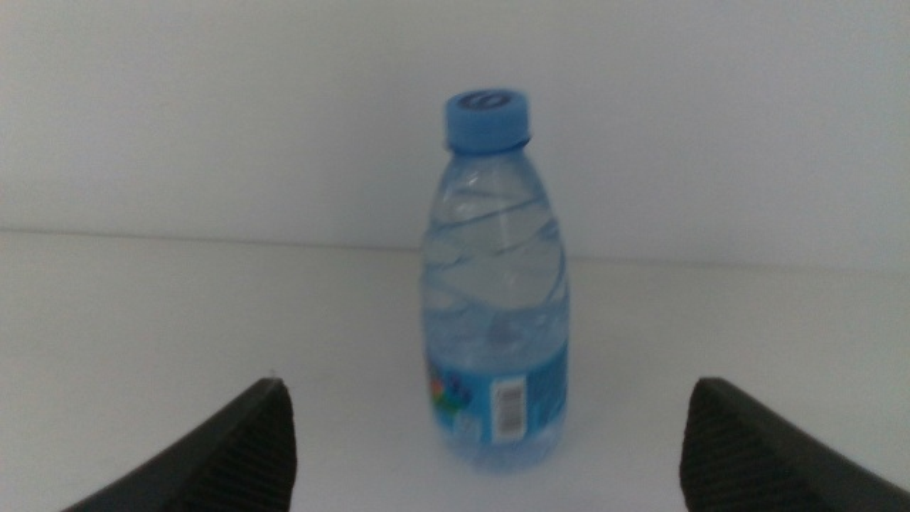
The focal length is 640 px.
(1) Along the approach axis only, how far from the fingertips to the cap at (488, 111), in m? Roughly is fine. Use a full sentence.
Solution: The forward distance from the fingertips along the gripper's pointing direction to the cap at (488, 111) is 0.14 m.
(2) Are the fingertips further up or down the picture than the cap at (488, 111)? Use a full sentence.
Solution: In the picture, the fingertips appear further down.
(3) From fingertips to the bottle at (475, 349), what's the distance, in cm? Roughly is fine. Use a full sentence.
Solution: The distance separating the bottle at (475, 349) from the fingertips is 15 cm.
